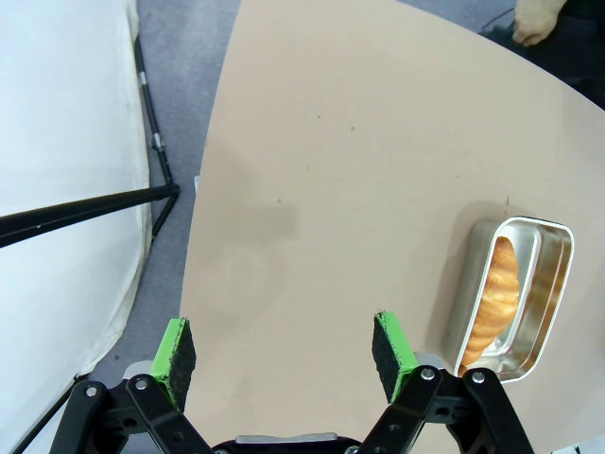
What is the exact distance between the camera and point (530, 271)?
0.348 meters

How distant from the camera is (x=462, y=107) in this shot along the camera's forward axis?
30.6 cm

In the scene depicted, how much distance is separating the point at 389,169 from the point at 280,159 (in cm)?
10.3

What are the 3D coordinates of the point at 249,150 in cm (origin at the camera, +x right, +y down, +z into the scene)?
(-4.8, -7.3, 30.1)

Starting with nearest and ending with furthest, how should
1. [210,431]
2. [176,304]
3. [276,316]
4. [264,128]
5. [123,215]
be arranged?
[264,128]
[276,316]
[210,431]
[123,215]
[176,304]

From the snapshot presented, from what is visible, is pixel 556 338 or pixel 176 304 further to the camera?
pixel 176 304

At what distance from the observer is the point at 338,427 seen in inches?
14.62

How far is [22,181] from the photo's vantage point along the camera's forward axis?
0.538m

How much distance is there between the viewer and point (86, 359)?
1110 millimetres

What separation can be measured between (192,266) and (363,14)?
11.63 inches

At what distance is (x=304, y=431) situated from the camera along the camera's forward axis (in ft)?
1.211

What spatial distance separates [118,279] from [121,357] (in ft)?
1.400

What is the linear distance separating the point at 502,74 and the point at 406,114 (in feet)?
0.435

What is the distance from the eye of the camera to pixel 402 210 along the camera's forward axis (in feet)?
1.057

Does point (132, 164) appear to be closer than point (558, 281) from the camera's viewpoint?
No

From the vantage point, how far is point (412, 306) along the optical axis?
34.4 centimetres

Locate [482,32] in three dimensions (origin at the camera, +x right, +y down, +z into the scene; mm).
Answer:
(731, -806, 1088)

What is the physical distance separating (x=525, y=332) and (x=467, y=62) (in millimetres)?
320

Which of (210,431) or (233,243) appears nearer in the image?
(233,243)

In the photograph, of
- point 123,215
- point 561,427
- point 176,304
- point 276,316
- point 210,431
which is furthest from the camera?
point 176,304

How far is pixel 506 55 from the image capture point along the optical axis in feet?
0.971

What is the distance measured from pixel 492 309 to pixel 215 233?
0.283 m

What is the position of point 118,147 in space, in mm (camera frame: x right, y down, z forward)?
(-586, -271, 967)
